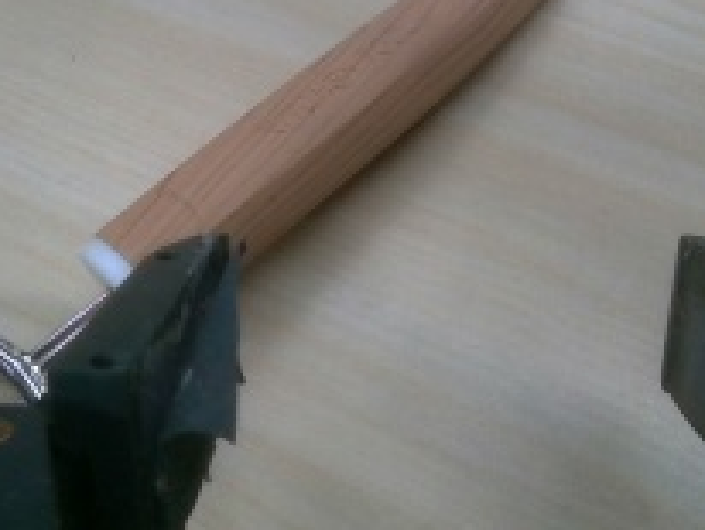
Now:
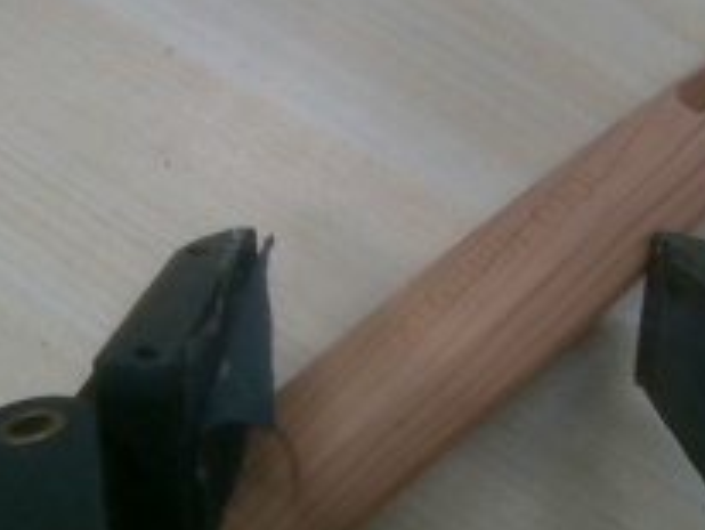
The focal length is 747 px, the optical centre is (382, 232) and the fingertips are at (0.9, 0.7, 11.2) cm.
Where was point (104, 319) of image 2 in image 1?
[25, 160]
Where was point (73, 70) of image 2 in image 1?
[5, 7]
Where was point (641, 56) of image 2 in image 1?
out of view
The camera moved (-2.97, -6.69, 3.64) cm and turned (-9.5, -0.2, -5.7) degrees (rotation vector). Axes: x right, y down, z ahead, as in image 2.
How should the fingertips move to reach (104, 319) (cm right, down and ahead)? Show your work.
In image 1: (25, 160)
Lens distortion: small
Corrected for the turn = (25, 160) rotated by (9.5, 0.2, 5.7) degrees = (31, -5)
Shift in y = -5 - 319 = -324 px
Pixels from centre = -5 - 232 = -237 px
Depth = (focal length * move down - pixels from centre * move ahead) / shift = (747 * (-6.69) - (-237) * 3.64) / (-324) = (-4997.43 - (-862.68)) / (-324) = -4134.75 / (-324) = 12.8 cm
Right of the camera = (x - centre x) * depth / focal length = (104 - 382) * 12.8 / 747 = -4.8 cm
Down from the camera = (y - centre y) * depth / focal length = (319 - 232) * 12.8 / 747 = 1.5 cm
Offset = (right, down, depth) - fingertips = (-4.8, 1.5, 12.8) - (0.9, 0.7, 11.2) = (-5.7, 0.8, 1.6) cm
Is that point where the fingertips would close? no
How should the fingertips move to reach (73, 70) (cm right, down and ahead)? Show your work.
In image 1: (5, 7)
Lens distortion: small
Corrected for the turn = (5, 7) rotated by (9.5, 0.2, 5.7) degrees = (14, -176)
Shift in y = -176 - 70 = -246 px
Pixels from centre = -176 - 232 = -408 px
Depth = (focal length * move down - pixels from centre * move ahead) / shift = (747 * (-6.69) - (-408) * 3.64) / (-246) = (-4997.43 - (-1485.12)) / (-246) = -3512.31 / (-246) = 14.3 cm
Right of the camera = (x - centre x) * depth / focal length = (73 - 382) * 14.3 / 747 = -5.9 cm
Down from the camera = (y - centre y) * depth / focal length = (70 - 232) * 14.3 / 747 = -3.1 cm
Offset = (right, down, depth) - fingertips = (-5.9, -3.1, 14.3) - (0.9, 0.7, 11.2) = (-6.8, -3.8, 3.1) cm
Is that point where the fingertips would close? no
